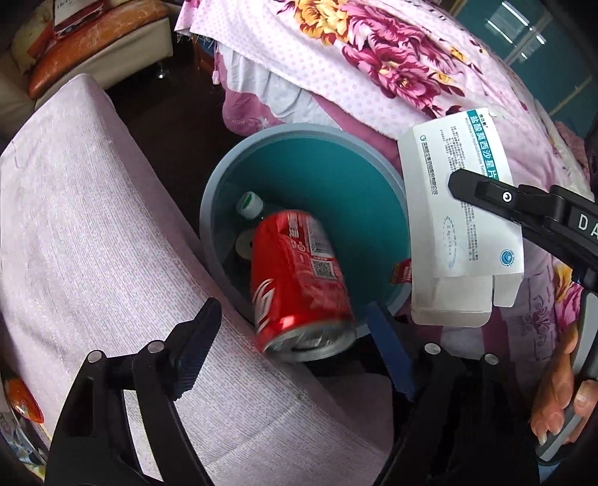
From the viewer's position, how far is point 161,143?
718mm

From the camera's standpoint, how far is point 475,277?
0.325ft

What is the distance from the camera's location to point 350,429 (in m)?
0.12

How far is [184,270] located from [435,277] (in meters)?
0.15

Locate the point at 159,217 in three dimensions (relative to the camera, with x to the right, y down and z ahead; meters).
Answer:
(-0.095, -0.019, 0.143)

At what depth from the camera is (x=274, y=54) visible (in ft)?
0.85

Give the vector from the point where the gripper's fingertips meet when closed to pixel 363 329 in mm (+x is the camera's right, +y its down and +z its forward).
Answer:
(66, 44, 64)

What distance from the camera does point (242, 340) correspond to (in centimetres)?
12.6

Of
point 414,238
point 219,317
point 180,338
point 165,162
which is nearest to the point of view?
point 180,338

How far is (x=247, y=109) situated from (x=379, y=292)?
46.4 cm

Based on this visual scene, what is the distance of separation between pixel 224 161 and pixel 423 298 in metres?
0.21

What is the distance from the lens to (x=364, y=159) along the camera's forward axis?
259 millimetres

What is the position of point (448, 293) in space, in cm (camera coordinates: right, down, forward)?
(9.3, 3.0, 11.2)

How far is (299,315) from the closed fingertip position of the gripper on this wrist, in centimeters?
2.3

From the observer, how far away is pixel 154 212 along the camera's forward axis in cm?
14.1

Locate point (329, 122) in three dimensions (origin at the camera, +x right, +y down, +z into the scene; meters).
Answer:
(0.057, -0.189, 0.321)

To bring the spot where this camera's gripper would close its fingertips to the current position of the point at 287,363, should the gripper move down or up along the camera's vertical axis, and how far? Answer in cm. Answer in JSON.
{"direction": "down", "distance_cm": 4.4}

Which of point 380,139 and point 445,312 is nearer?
point 445,312

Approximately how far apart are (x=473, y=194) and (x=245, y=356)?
0.16 metres

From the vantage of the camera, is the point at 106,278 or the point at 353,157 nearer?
the point at 106,278

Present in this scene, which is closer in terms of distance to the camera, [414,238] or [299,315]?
[299,315]

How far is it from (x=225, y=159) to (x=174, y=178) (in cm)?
61.5

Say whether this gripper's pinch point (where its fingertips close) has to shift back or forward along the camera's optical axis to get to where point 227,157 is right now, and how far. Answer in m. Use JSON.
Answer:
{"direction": "forward", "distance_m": 0.079}

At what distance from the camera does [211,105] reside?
0.78 meters

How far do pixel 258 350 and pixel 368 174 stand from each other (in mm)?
240

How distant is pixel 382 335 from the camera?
3.44 inches

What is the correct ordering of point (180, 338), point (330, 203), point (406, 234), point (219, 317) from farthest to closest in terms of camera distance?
point (330, 203) > point (406, 234) > point (219, 317) > point (180, 338)
